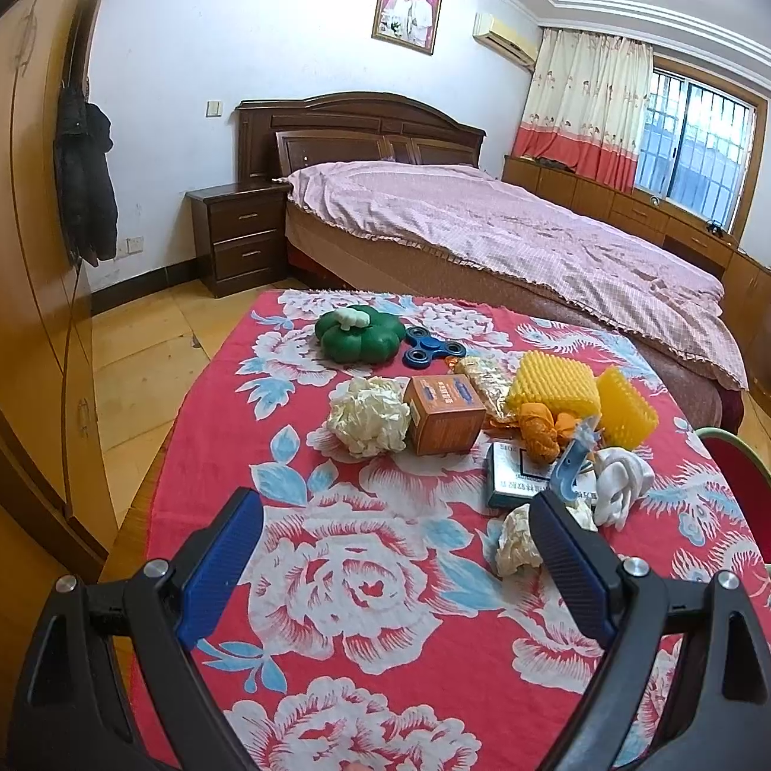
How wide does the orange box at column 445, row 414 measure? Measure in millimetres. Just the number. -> 55
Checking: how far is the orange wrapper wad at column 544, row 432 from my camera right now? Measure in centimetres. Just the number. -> 25.1
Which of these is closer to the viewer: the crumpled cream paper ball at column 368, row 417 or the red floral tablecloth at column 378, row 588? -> red floral tablecloth
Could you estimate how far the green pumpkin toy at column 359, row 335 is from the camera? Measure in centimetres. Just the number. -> 35.7
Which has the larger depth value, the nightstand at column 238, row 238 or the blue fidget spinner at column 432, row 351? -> nightstand
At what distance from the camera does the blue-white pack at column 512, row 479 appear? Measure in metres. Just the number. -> 0.247
